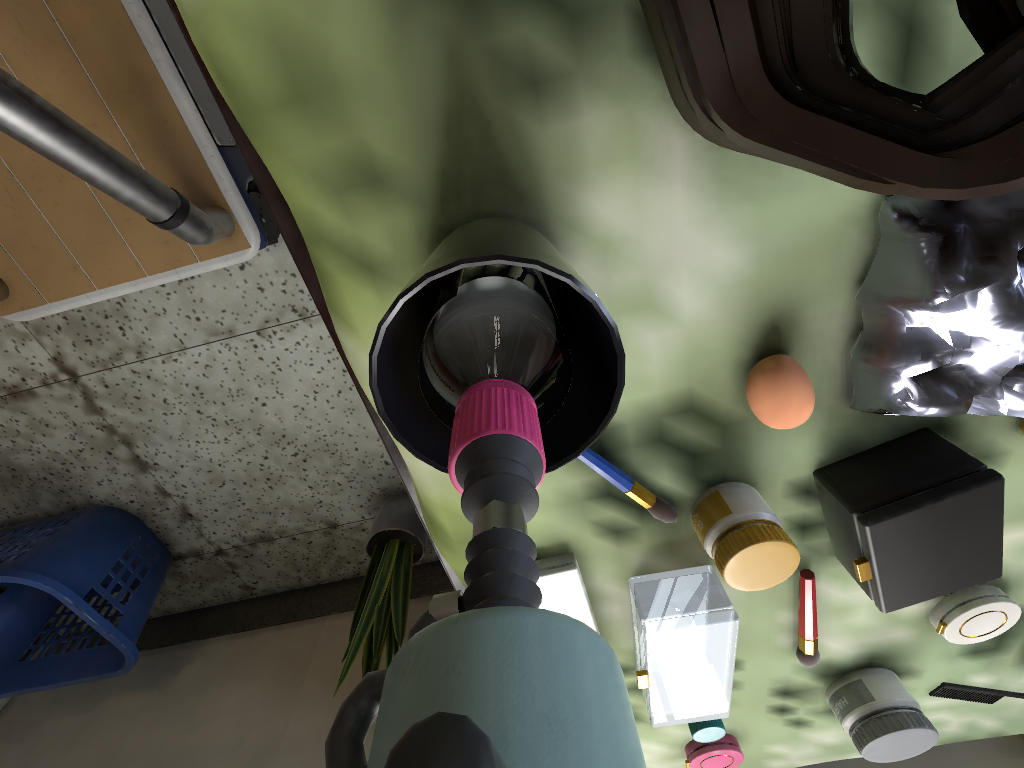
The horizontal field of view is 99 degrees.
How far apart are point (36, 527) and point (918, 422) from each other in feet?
6.081

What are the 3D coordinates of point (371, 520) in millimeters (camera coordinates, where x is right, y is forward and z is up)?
(-395, 1222, -384)

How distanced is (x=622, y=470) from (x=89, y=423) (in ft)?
4.243

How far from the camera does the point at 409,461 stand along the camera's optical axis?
35.7 centimetres

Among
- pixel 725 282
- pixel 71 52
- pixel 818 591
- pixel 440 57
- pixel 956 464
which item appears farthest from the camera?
pixel 71 52

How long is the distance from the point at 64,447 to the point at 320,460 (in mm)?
610

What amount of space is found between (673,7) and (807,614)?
508mm

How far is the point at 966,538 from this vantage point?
0.314 meters

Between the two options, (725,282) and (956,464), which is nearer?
(725,282)

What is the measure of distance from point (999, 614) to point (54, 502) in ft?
6.041

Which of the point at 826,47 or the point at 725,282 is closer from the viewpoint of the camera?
the point at 826,47

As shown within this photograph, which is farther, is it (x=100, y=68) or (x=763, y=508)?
(x=100, y=68)

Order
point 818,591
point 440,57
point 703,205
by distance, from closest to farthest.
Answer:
point 440,57 < point 703,205 < point 818,591

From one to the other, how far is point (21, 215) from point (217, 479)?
2.234 ft

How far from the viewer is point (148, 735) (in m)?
1.072

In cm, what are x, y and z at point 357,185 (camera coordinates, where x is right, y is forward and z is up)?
(-8.6, 24.3, 11.1)

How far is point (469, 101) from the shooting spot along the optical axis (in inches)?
8.88

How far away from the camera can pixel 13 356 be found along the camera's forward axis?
37.29 inches

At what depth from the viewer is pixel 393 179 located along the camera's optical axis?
242 millimetres

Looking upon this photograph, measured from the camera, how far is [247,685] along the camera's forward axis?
44.15 inches

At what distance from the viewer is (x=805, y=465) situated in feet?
1.164

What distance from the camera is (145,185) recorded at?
0.545 m

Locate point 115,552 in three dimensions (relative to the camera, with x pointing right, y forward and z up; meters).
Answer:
(-0.991, 1.086, -0.421)
